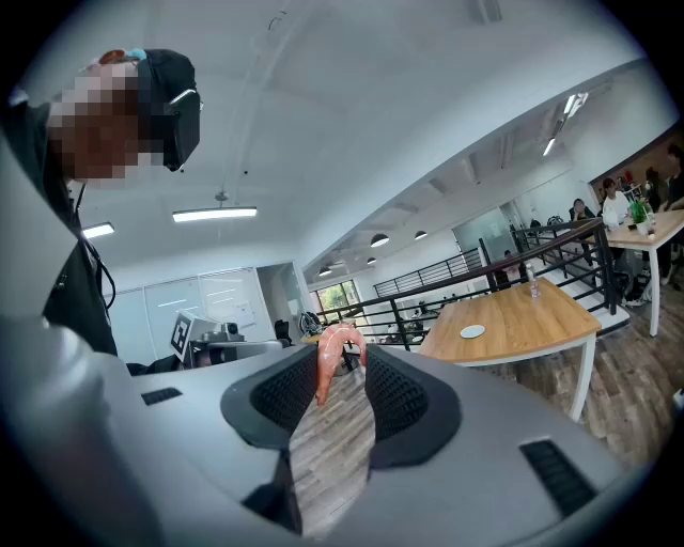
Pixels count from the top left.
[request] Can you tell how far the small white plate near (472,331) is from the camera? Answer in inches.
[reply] 24.3
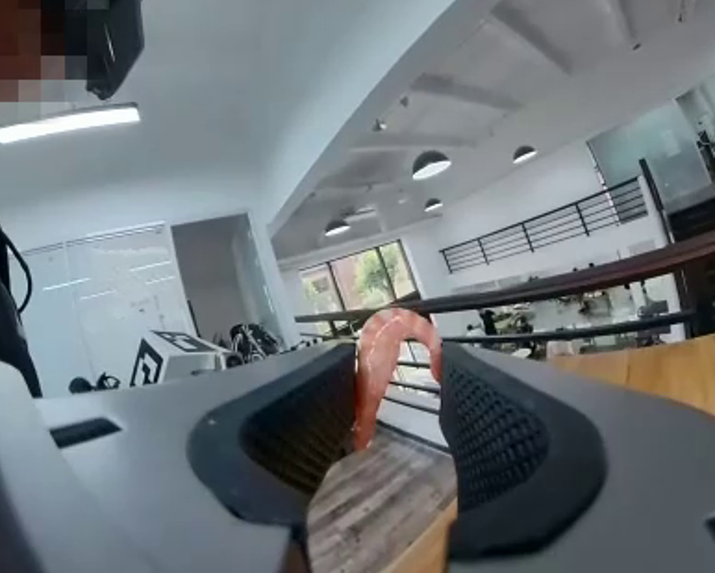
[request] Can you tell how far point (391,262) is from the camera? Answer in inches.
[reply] 235.7
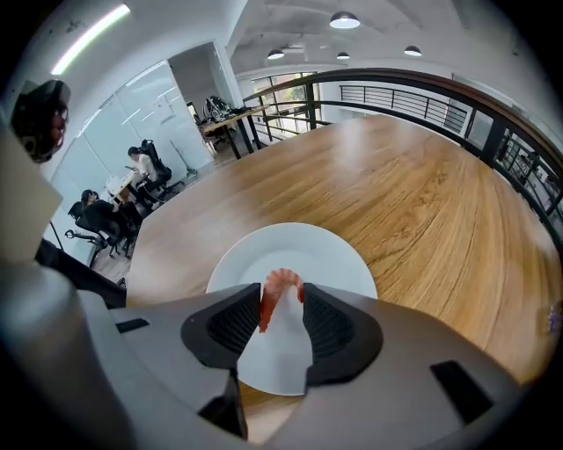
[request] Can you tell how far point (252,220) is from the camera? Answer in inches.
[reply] 6.7
